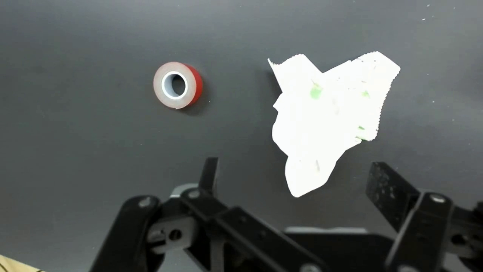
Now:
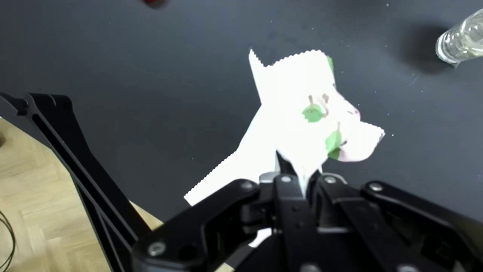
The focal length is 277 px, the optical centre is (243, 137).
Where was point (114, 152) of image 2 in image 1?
out of view
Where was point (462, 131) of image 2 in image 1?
out of view
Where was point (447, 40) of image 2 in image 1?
out of view
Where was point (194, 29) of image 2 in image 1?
[261, 131]
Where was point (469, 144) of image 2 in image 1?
out of view
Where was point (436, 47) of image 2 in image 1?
out of view
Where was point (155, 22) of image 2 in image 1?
[204, 132]
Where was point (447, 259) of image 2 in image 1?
on the gripper
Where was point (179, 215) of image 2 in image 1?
on the gripper
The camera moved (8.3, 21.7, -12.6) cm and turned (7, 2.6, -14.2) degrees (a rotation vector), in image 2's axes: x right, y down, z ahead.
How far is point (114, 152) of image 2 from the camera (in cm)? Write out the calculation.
Match in image 1: out of view, so can't triangulate
Depth by eye ≈ 50.5 cm
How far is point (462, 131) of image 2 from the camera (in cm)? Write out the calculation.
Match in image 1: out of view, so can't triangulate
Depth by eye ≈ 40.7 cm
